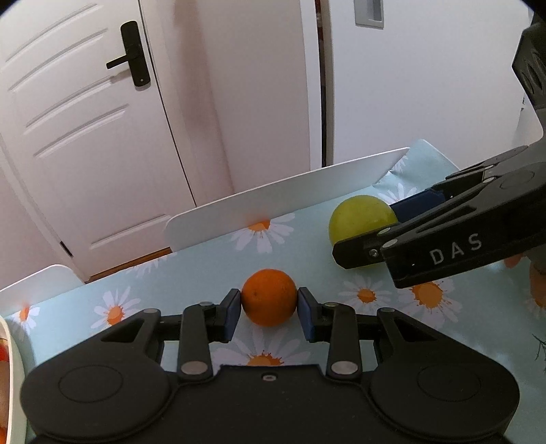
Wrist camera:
1. The orange at pixel x=270, y=296 — depth in m?
0.138
2. How far into the scene is the daisy-print tablecloth at pixel x=191, y=266, counting from the camera in m?
0.209
3. which one is more distant point x=281, y=111 or point x=470, y=143
point x=470, y=143
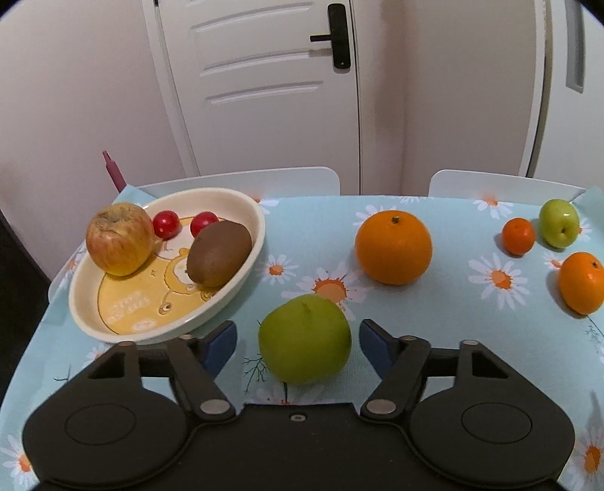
4. The green apple at pixel x=304, y=339 — depth in m?
0.134
5. How far into the scene is the kiwi at pixel x=219, y=252, counting from the camera in m?
0.207
6. which one is more distant point x=161, y=422 or the red-yellow apple at pixel x=119, y=244
red-yellow apple at pixel x=119, y=244
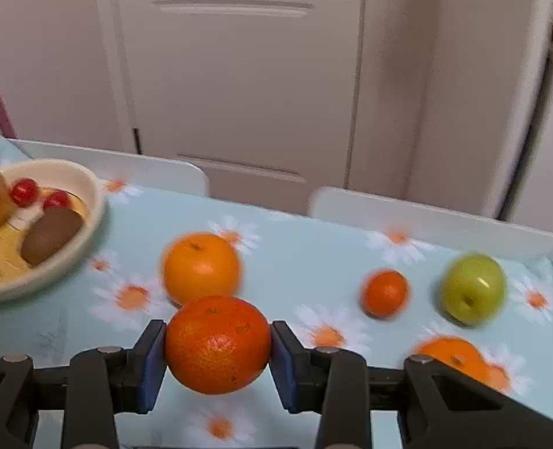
7. Point x=204, y=184 — depth in m?
0.418
8. How far into the scene is the green apple at pixel x=472, y=288, counting from the camera in m?
0.296
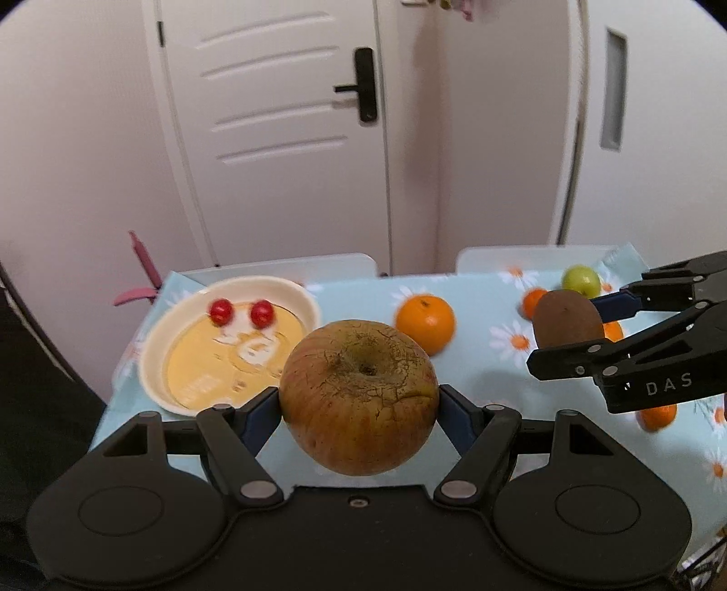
9. Point x=259, y=198 — depth in m?
1.233
10. How far into the scene is the table at pixel x=477, y=363, counting from the camera in m?
0.317
